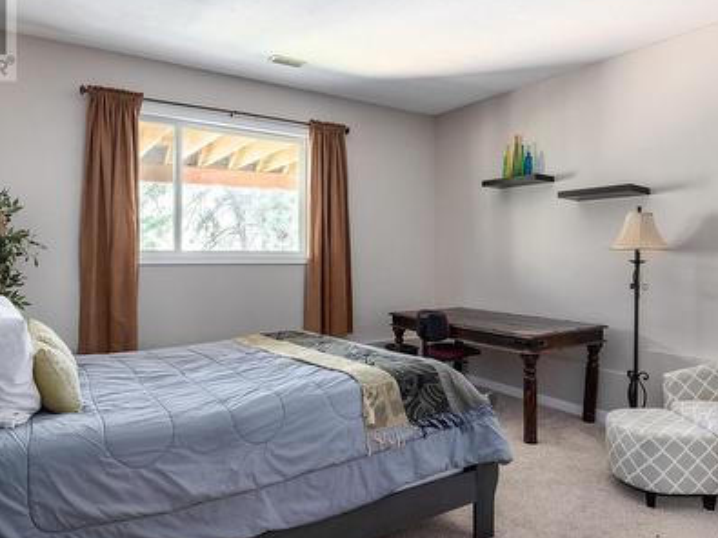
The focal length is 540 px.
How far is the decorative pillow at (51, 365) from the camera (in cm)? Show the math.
Endpoints: (43, 322), (54, 413)
Actual size ~ 30.2 cm
Apparent size = sqrt((54 - 43)**2 + (413 - 322)**2) = 92 px
Distance = focal length * actual size / apparent size = 540 * 30.2 / 92 = 177.3 cm
